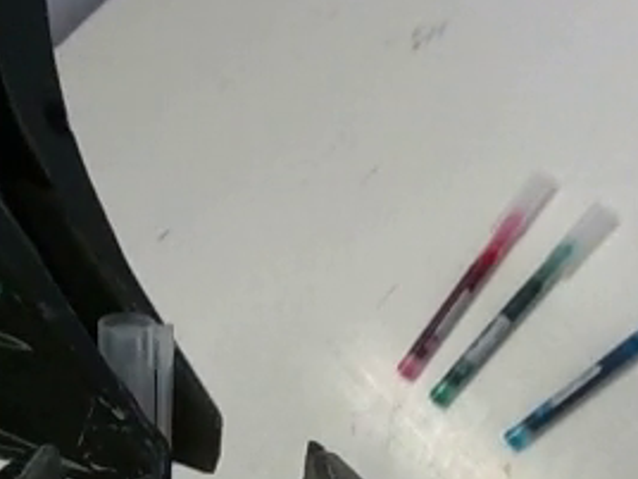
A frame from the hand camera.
Between point (346, 115) and point (129, 310), which is at greater depth? Answer in a sentence.
Answer: Between point (346, 115) and point (129, 310), the more distant from the lens is point (346, 115).
Between point (393, 94) and point (391, 346), which is at greater depth? Answer in a sentence.
Answer: Between point (393, 94) and point (391, 346), the more distant from the lens is point (393, 94).
I want to know how far point (213, 89) is from the camera. No need to be exact. Answer in a sentence.
Answer: From the viewpoint of this photo, point (213, 89) is 0.68 m away.
How far off is point (182, 58) from whoever took this picture? No need to be exact. Answer in a sentence.
Answer: From the viewpoint of this photo, point (182, 58) is 0.71 m away.
What's the camera depth reading for point (536, 77)? No need to be exact. Answer in a sentence.
Answer: The scene depth at point (536, 77) is 0.60 m.
